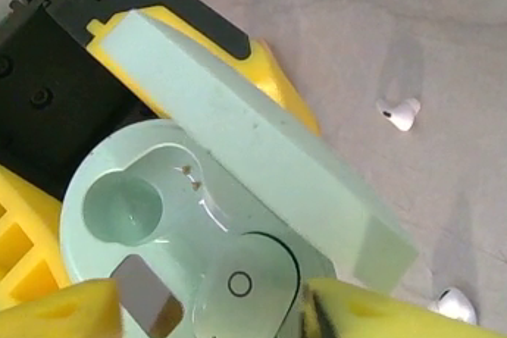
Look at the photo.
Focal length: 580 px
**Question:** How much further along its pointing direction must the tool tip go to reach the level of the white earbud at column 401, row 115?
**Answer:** 10.4 inches in the pointing direction.

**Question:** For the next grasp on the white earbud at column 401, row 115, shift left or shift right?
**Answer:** Pretty sure it's right.

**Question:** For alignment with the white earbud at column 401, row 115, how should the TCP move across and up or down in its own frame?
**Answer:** You'd move 5.0 inches to the right and 4.2 inches down.

